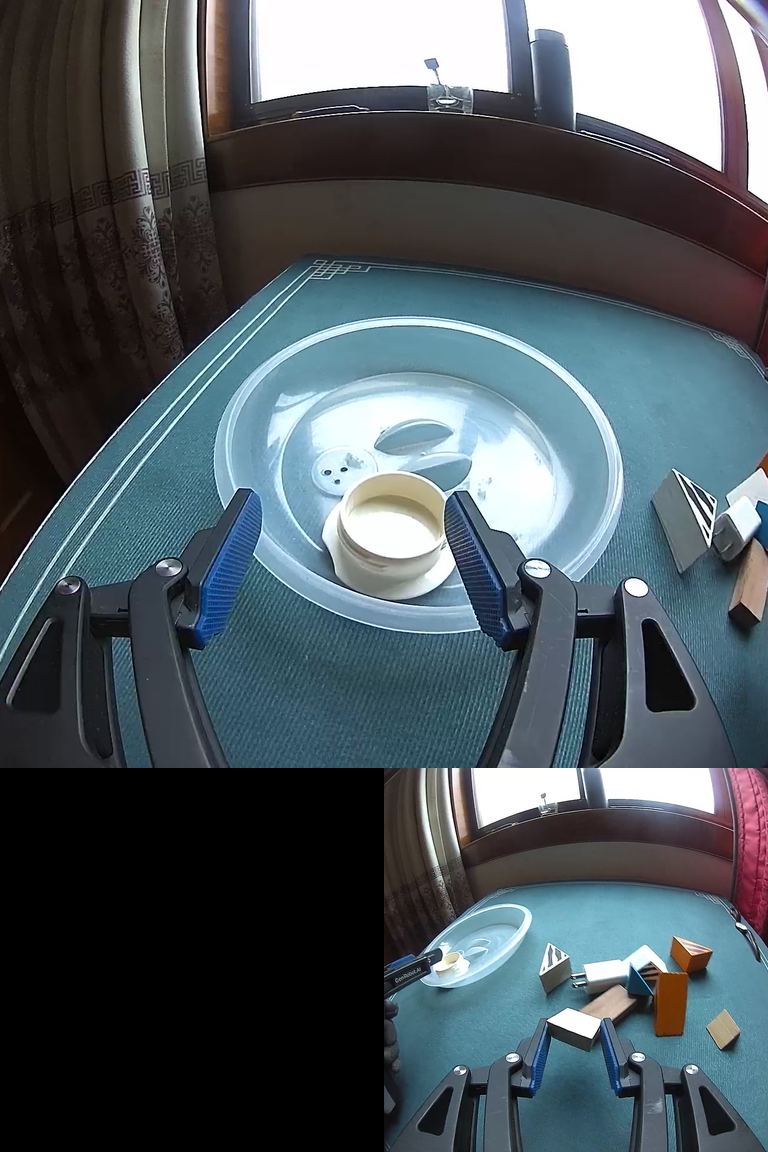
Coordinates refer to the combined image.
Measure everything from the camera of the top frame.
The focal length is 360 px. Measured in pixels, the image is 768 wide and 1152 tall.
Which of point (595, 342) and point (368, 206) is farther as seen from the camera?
point (368, 206)

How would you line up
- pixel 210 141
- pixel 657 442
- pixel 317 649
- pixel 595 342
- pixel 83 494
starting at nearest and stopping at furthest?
pixel 317 649 < pixel 83 494 < pixel 657 442 < pixel 595 342 < pixel 210 141

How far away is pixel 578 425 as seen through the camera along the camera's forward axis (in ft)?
0.662

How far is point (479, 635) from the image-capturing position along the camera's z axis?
125mm

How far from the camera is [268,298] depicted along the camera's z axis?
1.277 ft

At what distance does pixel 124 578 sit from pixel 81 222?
2.263 ft

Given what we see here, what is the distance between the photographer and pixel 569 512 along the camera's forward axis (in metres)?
0.167

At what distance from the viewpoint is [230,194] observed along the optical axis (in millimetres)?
538

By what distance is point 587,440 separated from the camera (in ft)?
0.624

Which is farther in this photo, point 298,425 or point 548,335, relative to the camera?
point 548,335

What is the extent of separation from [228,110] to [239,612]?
30.18 inches

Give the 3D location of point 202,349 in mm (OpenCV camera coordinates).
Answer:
(-165, -33, 301)

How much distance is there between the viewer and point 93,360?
63.5 centimetres

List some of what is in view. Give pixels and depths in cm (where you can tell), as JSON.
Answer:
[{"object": "cream round cup", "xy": [389, 545], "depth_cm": 13.8}, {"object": "clear plastic bowl", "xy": [574, 413]}]

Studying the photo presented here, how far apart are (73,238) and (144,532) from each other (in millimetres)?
698

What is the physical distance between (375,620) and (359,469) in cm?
10.1

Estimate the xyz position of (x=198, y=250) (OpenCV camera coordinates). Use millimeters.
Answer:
(-325, -245, 556)

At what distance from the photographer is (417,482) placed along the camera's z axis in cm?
16.3
